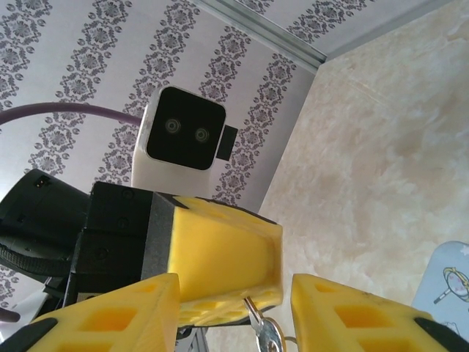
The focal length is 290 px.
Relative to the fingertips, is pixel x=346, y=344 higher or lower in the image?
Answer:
lower
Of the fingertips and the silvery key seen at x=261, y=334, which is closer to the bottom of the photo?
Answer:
the silvery key seen at x=261, y=334
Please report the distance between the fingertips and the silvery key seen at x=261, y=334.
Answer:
16 millimetres
